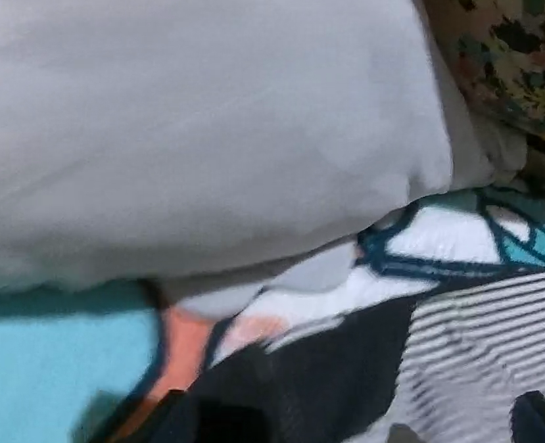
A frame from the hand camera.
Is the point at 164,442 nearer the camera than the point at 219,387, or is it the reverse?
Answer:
point at 164,442
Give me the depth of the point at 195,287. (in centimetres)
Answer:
20.2
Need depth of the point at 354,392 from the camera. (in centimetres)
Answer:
18.1
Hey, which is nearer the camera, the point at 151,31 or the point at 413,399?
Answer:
point at 151,31
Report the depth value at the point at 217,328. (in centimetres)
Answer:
20.4
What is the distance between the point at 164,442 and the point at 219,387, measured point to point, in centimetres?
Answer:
9.6
